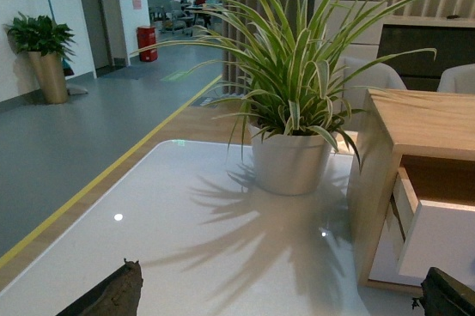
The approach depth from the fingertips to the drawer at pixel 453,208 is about 160 millimetres.
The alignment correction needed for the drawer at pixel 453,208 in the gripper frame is 158 millimetres right and 72 millimetres down.
